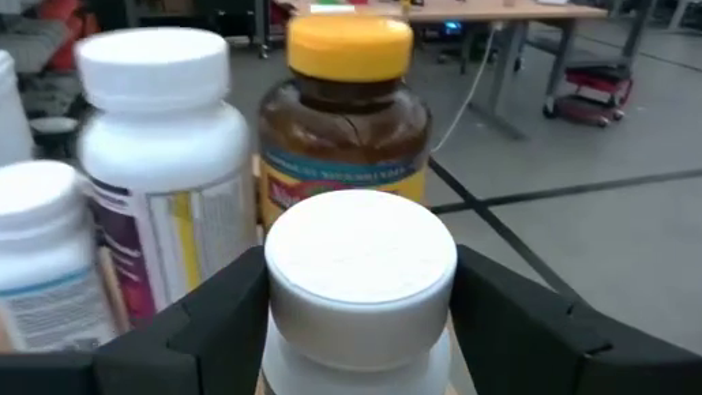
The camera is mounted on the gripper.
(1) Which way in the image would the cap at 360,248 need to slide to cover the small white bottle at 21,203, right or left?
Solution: left
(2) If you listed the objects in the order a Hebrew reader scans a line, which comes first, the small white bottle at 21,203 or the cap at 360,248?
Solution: the cap
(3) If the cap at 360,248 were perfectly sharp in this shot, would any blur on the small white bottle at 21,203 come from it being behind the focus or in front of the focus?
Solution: behind the focus
